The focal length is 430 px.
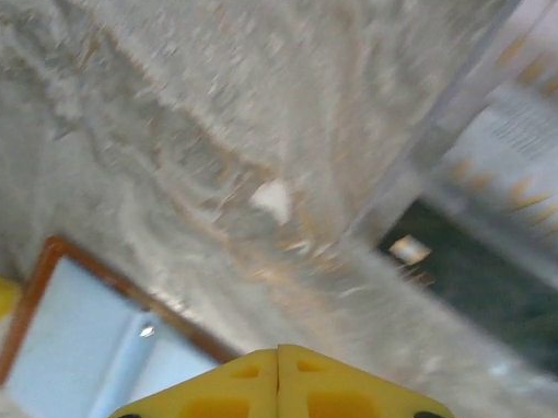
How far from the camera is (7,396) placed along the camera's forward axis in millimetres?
262

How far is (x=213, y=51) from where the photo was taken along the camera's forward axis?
0.215m

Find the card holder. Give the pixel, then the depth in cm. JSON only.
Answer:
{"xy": [86, 353], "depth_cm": 23.5}

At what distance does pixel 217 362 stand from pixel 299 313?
0.164ft

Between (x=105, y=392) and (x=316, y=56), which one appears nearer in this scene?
(x=316, y=56)

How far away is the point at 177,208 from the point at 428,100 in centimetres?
13.3

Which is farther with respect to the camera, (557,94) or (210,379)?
(557,94)

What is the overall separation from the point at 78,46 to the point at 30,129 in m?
0.057

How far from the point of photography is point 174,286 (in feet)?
0.745

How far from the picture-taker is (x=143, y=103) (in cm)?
22.7

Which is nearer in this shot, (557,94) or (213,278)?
(557,94)

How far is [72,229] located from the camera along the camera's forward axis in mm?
243

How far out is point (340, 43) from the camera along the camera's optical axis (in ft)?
0.648

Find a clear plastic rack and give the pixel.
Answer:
(502, 129)

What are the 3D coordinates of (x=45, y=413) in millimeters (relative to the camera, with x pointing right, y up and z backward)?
(-136, -119, -246)

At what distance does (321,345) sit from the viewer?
20.7 centimetres

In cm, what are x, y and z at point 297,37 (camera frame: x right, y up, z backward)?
(0.9, 8.2, -20.3)

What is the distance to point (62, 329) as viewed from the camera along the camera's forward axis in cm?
24.0
